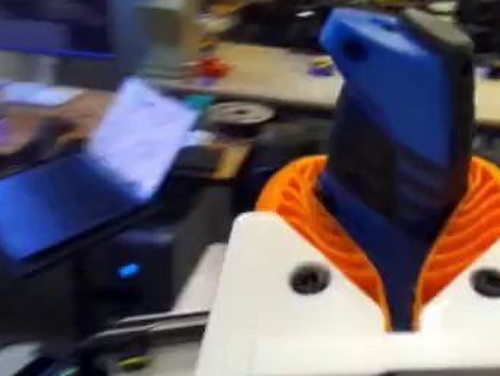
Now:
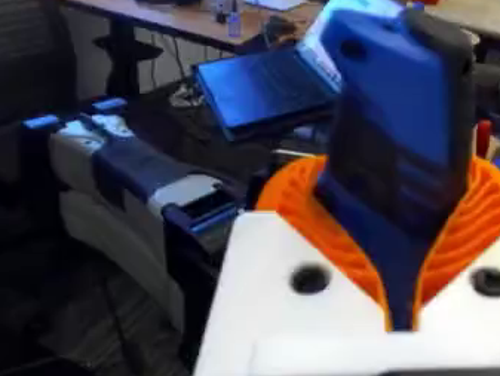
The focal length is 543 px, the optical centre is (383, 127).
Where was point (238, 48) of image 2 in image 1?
[10, 159]
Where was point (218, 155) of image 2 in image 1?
out of view
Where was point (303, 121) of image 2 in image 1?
[101, 234]
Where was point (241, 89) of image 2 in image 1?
[25, 212]
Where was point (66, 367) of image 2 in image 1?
out of view
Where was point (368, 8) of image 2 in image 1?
[155, 110]
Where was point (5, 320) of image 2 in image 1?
out of view
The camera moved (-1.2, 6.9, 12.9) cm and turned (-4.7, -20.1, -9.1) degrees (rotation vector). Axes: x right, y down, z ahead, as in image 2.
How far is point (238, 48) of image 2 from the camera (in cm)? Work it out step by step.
In image 1: (10, 159)
Lens distortion: small
Corrected for the turn = (10, 159) rotated by (4.7, 20.1, 9.1) degrees = (246, 76)
Parallax in y = 76 - 48 = 28 px
Pixels from centre = 76 - 127 = -51 px
Depth = (focal length · move down - pixels from centre · move ahead) / parallax = (543 · 6.9 - (-51) · 12.9) / 28 = (3746.7 - (-657.9)) / 28 = 4404.6 / 28 = 157.3 cm
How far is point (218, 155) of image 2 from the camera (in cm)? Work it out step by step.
In image 1: out of view, so can't triangulate
Depth ≈ 241.9 cm
